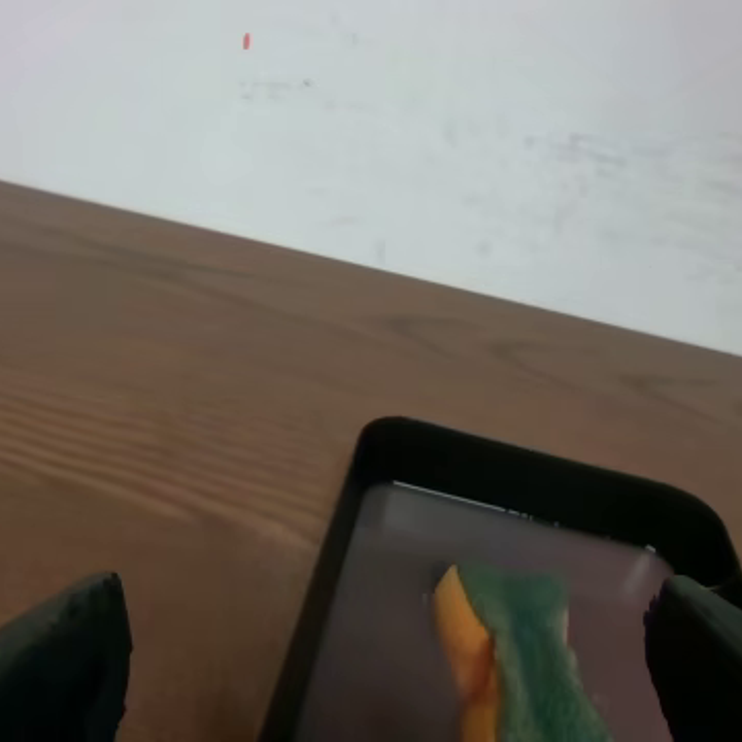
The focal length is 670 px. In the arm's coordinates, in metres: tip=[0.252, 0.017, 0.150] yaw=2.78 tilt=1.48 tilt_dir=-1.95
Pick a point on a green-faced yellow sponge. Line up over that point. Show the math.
Green-faced yellow sponge: at (501, 611)
Going straight down, the gripper lands: below the image
Gap right in the image ~ 0.075 m
Gap up in the image ~ 0.118 m
Image right, in the arm's axes = (cos(yaw), sin(yaw)) = (cos(2.78), sin(2.78)) = (-0.935, 0.354)
Image up, in the arm's axes = (-sin(yaw), cos(yaw)) = (-0.354, -0.935)
Move = gap right * image right + gap up * image up = 0.075 * (-0.935, 0.354) + 0.118 * (-0.354, -0.935) = (-0.112, -0.084) m
Goal = tip + move = (0.252, 0.017) + (-0.112, -0.084) = (0.140, -0.067) m
Distance to move = sqrt((-0.112)**2 + (-0.084)**2) = 0.140 m
Lined up before moving (within 0.02 m)? 0.140 >= 0.02, so no
